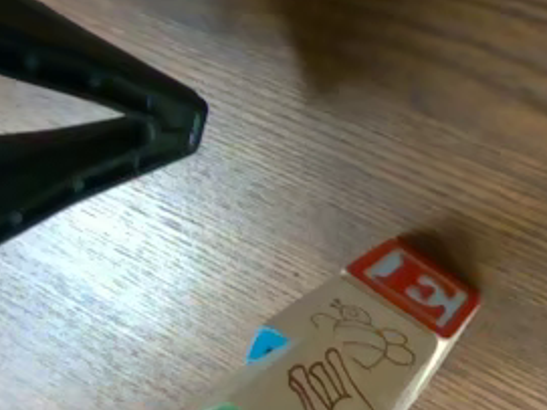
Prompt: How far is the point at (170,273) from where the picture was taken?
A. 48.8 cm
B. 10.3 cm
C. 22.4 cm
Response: C

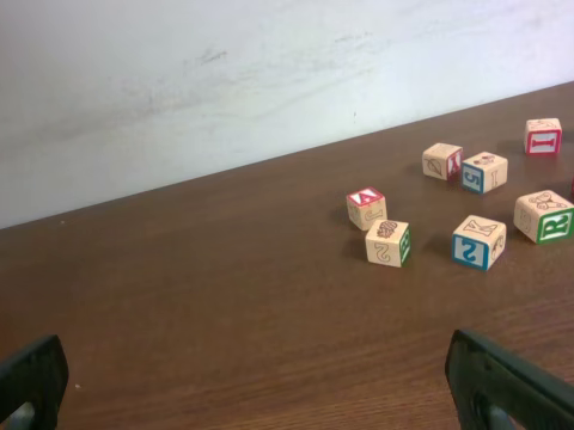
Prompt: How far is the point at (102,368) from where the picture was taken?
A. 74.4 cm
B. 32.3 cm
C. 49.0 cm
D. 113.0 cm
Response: B

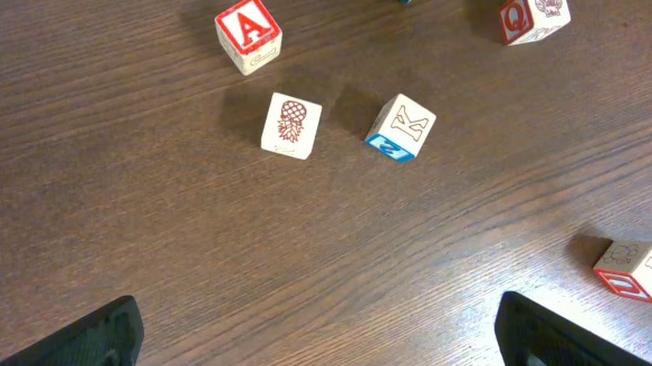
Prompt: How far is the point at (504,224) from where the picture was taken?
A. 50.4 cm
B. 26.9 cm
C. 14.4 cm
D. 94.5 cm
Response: B

